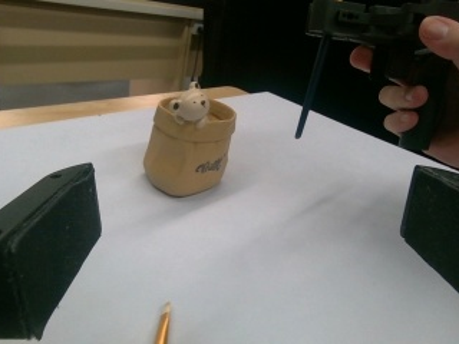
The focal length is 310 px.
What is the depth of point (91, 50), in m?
1.543
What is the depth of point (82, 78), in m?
1.582
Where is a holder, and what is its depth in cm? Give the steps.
Location: (190, 151)
Edges: (176, 195), (202, 92)
Size in pixels = sqrt((202 - 176)^2 + (195 - 92)^2) = 106 px
True size: about 9.8 cm
Distance = focal length * true size / size in pixels = 310 * 9.8 / 106 = 28.7 cm
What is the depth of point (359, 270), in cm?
26.0
